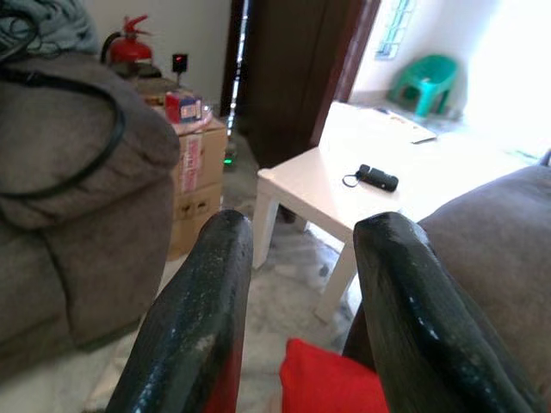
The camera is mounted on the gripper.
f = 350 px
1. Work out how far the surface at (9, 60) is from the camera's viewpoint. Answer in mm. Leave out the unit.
633
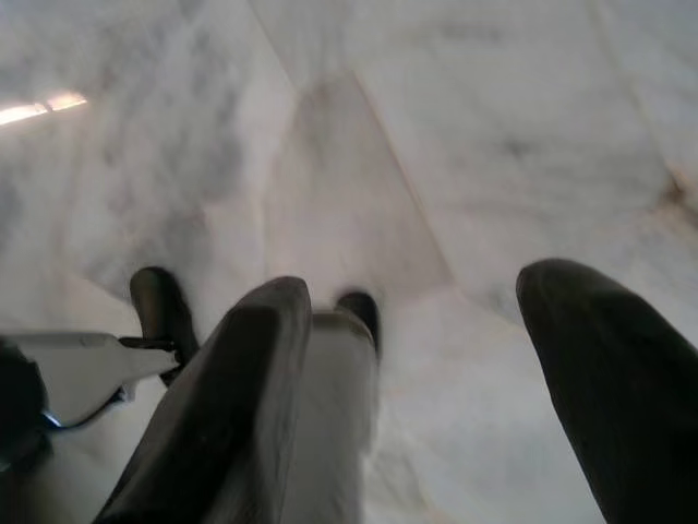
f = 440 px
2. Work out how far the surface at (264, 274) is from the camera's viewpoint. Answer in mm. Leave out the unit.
662
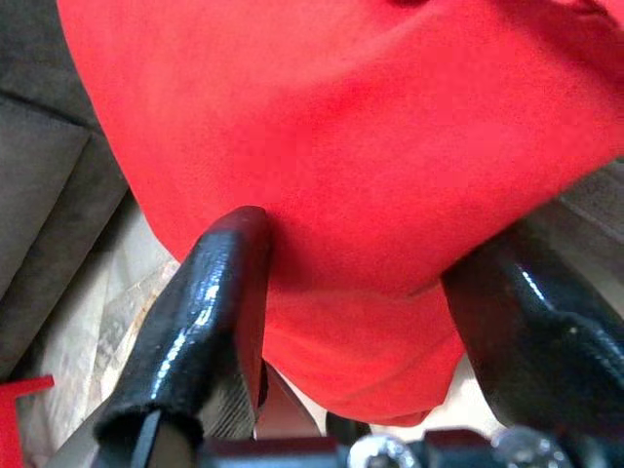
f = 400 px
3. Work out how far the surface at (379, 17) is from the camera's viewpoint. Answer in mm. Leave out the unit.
77
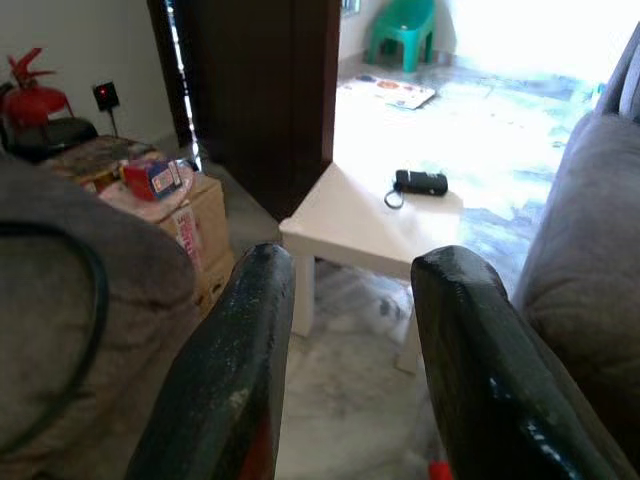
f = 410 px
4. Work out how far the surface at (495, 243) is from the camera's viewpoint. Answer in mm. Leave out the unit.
1311
